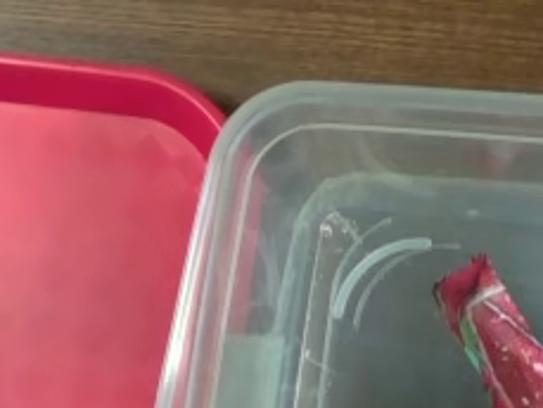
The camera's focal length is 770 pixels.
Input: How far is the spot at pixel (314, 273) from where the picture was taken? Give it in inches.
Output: 9.6 in
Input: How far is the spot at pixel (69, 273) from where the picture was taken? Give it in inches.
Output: 10.4 in
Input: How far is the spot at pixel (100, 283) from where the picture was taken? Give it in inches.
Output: 10.3 in
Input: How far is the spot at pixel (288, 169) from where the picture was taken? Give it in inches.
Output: 6.7 in
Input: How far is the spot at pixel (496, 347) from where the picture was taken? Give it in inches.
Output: 8.8 in
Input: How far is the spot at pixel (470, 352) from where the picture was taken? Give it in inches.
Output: 9.1 in
